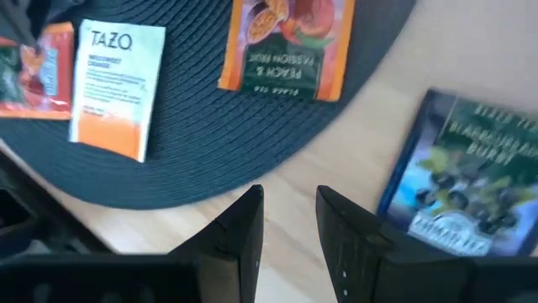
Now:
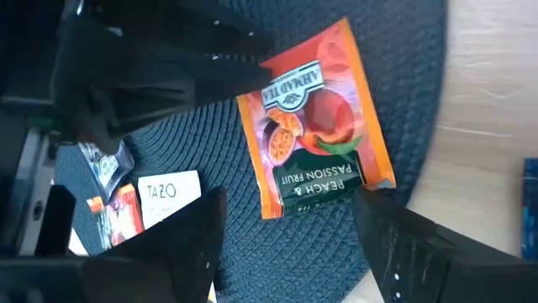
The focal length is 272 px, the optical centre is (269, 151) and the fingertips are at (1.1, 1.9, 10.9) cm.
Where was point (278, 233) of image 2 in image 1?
[230, 107]
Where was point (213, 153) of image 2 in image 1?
[189, 17]
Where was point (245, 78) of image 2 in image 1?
out of view
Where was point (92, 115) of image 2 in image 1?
out of view
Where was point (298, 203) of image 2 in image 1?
[256, 82]
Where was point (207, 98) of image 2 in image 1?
out of view
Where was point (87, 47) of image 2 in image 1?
out of view
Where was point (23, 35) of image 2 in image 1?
out of view
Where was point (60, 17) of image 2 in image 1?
out of view
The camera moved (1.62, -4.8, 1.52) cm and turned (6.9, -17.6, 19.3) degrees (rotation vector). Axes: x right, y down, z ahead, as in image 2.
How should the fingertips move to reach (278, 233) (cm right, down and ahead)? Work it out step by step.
Same point in image 1: (230, 107)
Lens distortion: small
With the camera's turn undone = (230, 107) rotated by (-6.9, 17.6, -19.3) degrees = (306, 141)
Disparity in y = 141 - 233 = -92 px
Pixels from centre = 141 - 151 = -10 px
Depth = (focal length * move down - pixels from centre * move ahead) / disparity = (272 * (-4.8) - (-10) * 1.52) / (-92) = (-1305.6 - (-15.2)) / (-92) = -1290.4 / (-92) = 14.0 cm
Right of the camera = (x - centre x) * depth / focal length = (278 - 269) * 14.0 / 272 = 0.5 cm
Down from the camera = (y - centre y) * depth / focal length = (233 - 151) * 14.0 / 272 = 4.2 cm
Offset = (right, down, depth) - fingertips = (0.5, 4.2, 14.0) - (1.1, 1.9, 10.9) = (-0.6, 2.3, 3.1) cm
Between the fingers? no
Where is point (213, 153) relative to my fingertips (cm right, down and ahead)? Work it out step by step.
Same point in image 1: (189, 17)
Lens distortion: small
With the camera's turn undone = (189, 17) rotated by (-6.9, 17.6, -19.3) degrees = (245, 79)
Disparity in y = 79 - 153 = -74 px
Pixels from centre = 79 - 151 = -72 px
Depth = (focal length * move down - pixels from centre * move ahead) / disparity = (272 * (-4.8) - (-72) * 1.52) / (-74) = (-1305.6 - (-109.44)) / (-74) = -1196.16 / (-74) = 16.2 cm
Right of the camera = (x - centre x) * depth / focal length = (213 - 269) * 16.2 / 272 = -3.3 cm
Down from the camera = (y - centre y) * depth / focal length = (153 - 151) * 16.2 / 272 = 0.1 cm
Offset = (right, down, depth) - fingertips = (-3.3, 0.1, 16.2) - (1.1, 1.9, 10.9) = (-4.4, -1.8, 5.3) cm
Between the fingers? no
